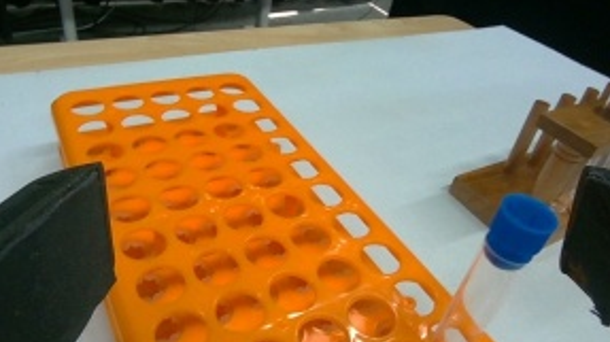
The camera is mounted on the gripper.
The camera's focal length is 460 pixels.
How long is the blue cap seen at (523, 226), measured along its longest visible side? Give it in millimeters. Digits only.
23
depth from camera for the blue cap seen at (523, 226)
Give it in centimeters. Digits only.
12.9
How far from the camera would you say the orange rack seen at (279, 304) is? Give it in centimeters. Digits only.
18.1
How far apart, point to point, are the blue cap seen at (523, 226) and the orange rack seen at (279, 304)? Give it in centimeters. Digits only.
9.5
